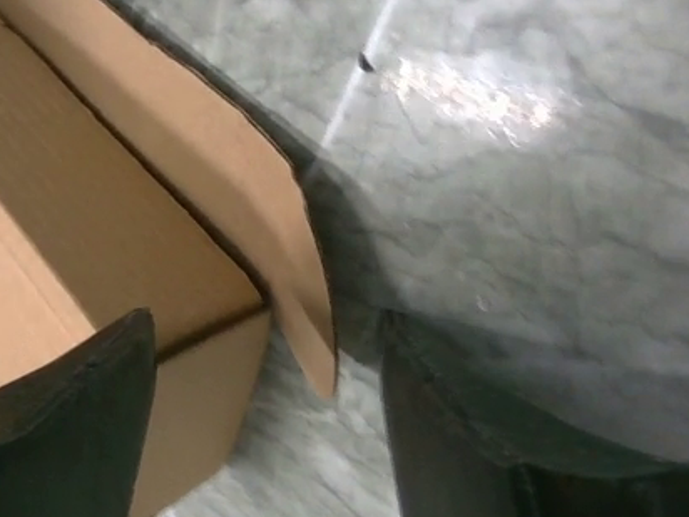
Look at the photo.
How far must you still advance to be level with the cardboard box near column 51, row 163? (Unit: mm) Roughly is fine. About 57 mm
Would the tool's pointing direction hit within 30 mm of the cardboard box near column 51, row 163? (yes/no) No
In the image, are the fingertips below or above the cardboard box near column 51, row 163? Below
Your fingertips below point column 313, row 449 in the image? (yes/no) No
